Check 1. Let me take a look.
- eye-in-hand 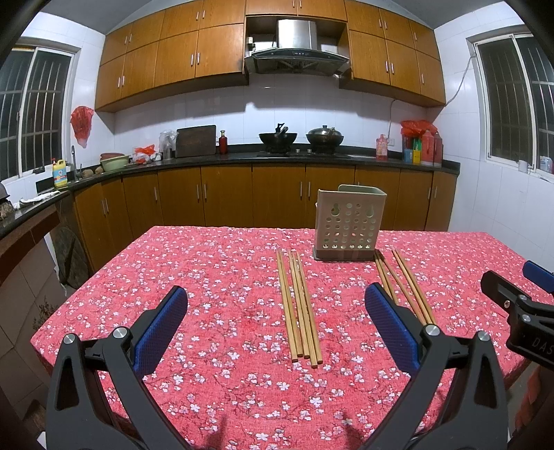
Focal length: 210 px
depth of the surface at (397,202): 1.57 m
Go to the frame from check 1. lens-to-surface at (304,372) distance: 0.19 m
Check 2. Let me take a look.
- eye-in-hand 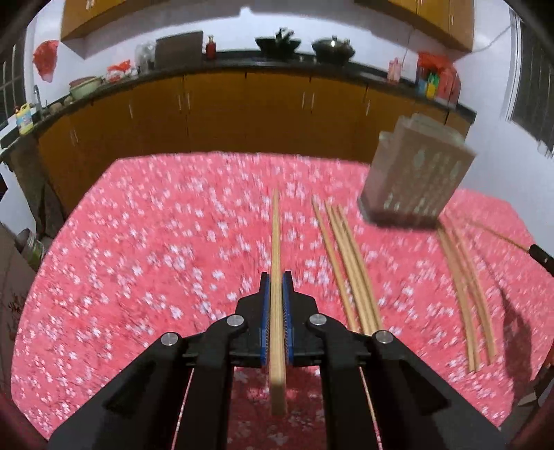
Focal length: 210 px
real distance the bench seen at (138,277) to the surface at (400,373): 0.23 m
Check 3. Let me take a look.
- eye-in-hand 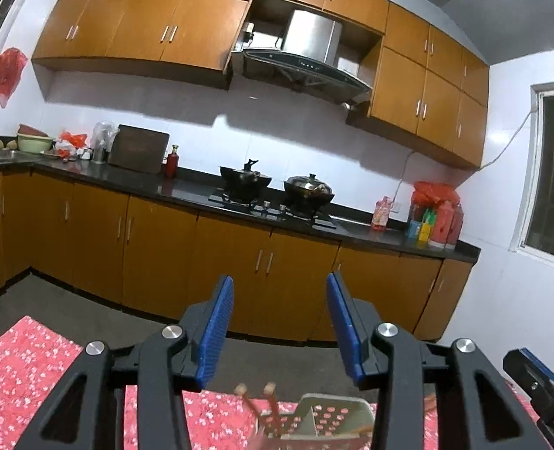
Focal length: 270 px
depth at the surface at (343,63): 1.74 m
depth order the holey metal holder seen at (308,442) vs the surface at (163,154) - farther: The surface at (163,154)
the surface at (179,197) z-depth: 1.26 m
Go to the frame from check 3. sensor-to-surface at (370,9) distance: 1.31 m
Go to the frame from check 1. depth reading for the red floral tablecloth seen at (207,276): 0.36 m
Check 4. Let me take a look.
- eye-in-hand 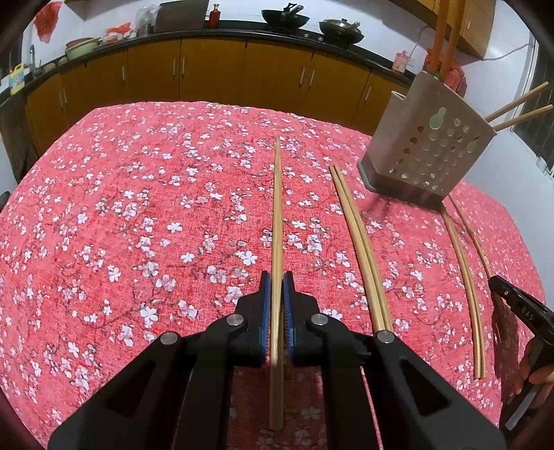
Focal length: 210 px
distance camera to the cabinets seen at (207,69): 0.94 m
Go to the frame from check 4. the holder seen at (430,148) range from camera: 0.17 m
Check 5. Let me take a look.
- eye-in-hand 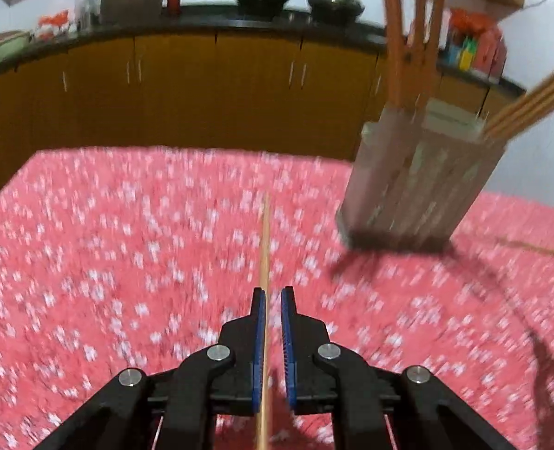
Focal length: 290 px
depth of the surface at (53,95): 1.03 m
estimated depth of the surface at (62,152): 0.34 m
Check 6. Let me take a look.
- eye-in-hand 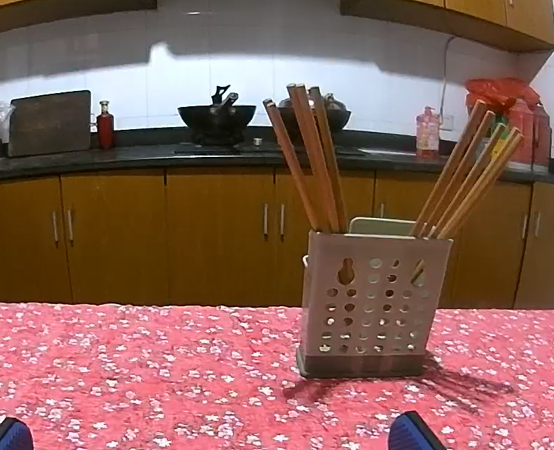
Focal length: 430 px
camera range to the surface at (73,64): 1.81 m
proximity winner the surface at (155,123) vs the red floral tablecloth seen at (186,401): The red floral tablecloth seen at (186,401)
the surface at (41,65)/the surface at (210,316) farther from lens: The surface at (41,65)
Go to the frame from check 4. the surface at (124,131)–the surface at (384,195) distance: 0.33 m
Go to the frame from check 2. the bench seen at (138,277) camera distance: 0.18 m
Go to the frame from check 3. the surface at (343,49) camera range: 1.71 m
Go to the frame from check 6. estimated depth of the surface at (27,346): 0.40 m
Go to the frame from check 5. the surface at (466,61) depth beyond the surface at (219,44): 0.36 m
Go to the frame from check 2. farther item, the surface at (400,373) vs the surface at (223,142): The surface at (223,142)
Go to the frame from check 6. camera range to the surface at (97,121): 1.87 m
